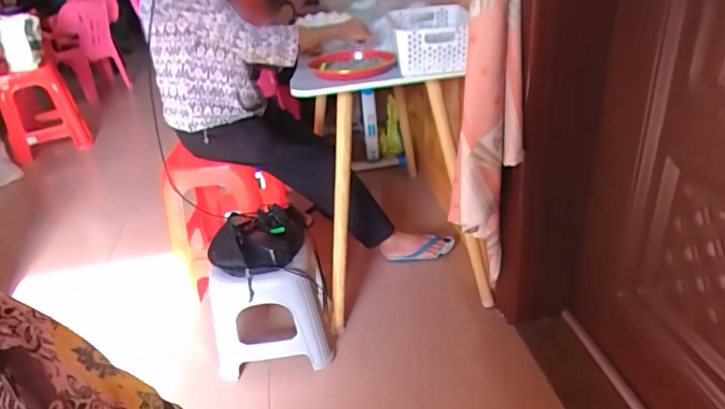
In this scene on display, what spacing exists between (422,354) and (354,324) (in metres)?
0.25

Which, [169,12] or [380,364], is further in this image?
[380,364]

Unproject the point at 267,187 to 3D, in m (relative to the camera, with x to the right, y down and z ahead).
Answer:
(-0.341, -0.061, 1.863)

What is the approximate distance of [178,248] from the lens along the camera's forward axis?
161.6cm

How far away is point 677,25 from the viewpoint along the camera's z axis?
86.9cm

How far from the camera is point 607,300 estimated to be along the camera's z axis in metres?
1.33

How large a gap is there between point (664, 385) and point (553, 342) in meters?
0.38

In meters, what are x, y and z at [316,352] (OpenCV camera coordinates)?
(-0.124, 0.397, 1.391)

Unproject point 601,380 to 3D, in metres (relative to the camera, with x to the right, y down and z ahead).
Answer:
(0.662, 0.489, 1.436)

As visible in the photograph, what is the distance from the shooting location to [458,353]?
161.6cm

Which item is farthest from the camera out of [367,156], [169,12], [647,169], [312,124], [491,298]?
[367,156]

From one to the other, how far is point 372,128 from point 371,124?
4.2cm

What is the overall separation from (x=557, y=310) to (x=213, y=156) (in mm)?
1099

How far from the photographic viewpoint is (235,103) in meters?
1.42

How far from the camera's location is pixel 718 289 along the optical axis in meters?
0.91

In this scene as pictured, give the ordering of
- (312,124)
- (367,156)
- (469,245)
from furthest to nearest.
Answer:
(367,156) > (312,124) > (469,245)

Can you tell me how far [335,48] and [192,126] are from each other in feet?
1.54

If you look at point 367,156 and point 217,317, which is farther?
point 367,156

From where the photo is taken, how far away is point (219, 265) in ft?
4.25

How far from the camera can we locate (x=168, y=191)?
4.983 ft

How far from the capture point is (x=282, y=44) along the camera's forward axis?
1245 millimetres

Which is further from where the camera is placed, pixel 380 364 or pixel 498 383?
pixel 380 364

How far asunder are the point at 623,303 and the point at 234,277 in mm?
962
